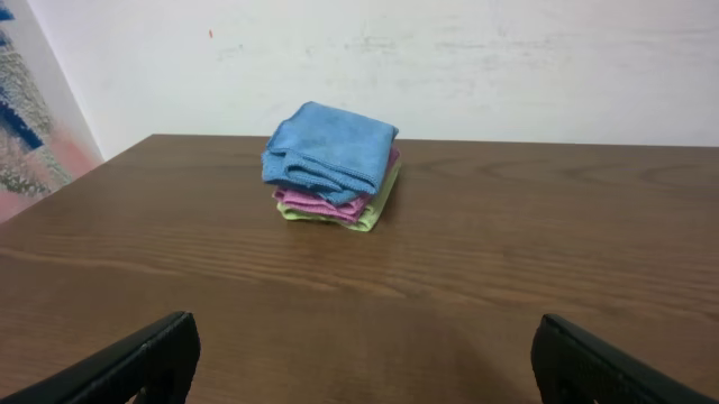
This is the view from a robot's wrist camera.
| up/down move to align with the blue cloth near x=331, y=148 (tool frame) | 1.9 in down |
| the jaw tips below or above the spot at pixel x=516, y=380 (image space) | above |
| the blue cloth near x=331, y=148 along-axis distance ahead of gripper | 12.1 in |
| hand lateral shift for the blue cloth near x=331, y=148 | 1.3 in left |
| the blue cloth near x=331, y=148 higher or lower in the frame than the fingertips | higher |
